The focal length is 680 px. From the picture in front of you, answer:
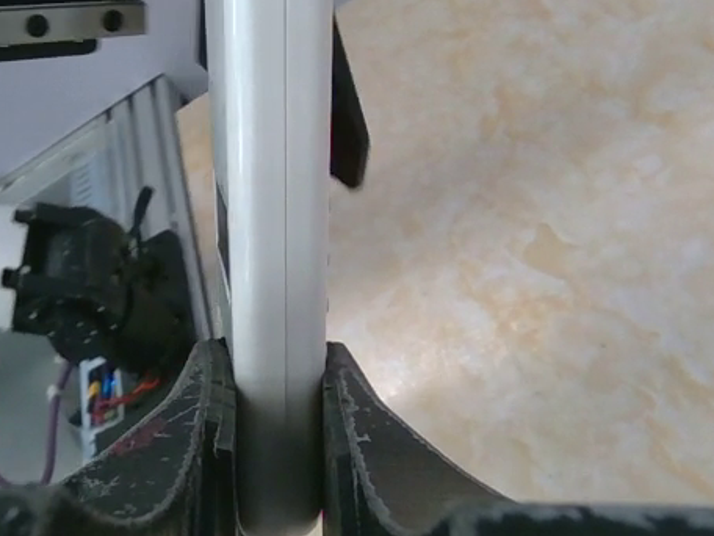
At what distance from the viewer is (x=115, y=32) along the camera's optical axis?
0.182 meters

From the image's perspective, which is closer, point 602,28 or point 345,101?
point 345,101

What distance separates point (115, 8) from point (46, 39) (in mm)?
20

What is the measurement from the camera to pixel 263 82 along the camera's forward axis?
0.322 ft

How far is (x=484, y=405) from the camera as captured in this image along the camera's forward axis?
1.330 ft

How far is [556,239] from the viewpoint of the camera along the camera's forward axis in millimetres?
431

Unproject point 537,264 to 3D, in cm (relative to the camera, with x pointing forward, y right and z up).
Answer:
(43.0, 11.1, 0.2)

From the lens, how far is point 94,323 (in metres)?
0.422

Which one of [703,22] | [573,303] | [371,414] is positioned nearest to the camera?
[371,414]

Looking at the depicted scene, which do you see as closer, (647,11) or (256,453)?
(256,453)

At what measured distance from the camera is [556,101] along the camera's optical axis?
1.562ft

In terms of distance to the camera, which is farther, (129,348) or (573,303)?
(129,348)

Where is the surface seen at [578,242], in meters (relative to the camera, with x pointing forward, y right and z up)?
(0.425, 0.134, 0.016)

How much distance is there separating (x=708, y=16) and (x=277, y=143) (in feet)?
1.482

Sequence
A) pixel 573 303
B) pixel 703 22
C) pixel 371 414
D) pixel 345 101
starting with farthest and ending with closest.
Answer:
pixel 703 22 → pixel 573 303 → pixel 345 101 → pixel 371 414

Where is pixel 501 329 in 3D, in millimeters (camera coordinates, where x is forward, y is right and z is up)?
(420, 87, -38)

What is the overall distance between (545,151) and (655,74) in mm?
83

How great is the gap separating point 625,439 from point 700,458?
0.114 ft

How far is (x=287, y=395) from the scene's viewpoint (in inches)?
4.52

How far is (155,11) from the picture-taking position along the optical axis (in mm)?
640

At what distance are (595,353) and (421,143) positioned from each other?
203 mm

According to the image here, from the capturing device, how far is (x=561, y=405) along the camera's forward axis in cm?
38.7

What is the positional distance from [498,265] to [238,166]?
0.355 meters
